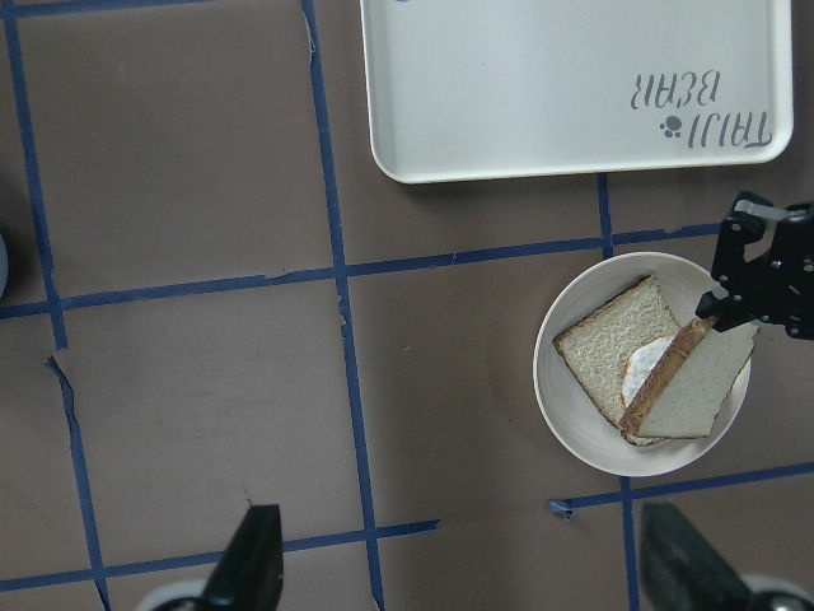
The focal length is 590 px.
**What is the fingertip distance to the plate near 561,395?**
39 cm

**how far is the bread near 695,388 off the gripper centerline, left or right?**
Right by 22 cm

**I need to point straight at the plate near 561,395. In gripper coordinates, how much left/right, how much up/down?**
Right by 12 cm and down by 6 cm

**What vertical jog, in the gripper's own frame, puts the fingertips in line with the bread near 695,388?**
Down by 4 cm

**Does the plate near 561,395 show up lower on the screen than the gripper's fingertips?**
No

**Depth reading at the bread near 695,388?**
48 cm

